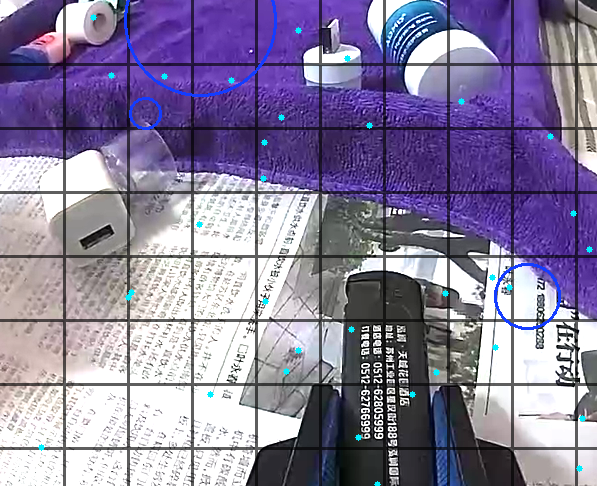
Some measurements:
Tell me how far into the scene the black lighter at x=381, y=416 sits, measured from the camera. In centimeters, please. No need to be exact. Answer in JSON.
{"result_cm": 11}
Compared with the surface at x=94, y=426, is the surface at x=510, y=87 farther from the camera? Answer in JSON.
{"result": true}
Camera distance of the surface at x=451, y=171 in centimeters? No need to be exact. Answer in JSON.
{"result_cm": 15}
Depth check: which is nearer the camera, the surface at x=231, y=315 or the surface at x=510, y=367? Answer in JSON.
{"result": "surface at x=510, y=367"}
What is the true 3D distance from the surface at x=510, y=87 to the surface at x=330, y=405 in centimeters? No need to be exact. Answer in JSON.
{"result_cm": 12}
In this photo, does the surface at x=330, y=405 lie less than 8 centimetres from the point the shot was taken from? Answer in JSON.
{"result": false}
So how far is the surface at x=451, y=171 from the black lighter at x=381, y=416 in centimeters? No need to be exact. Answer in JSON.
{"result_cm": 8}
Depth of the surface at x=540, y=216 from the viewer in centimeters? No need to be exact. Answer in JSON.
{"result_cm": 14}
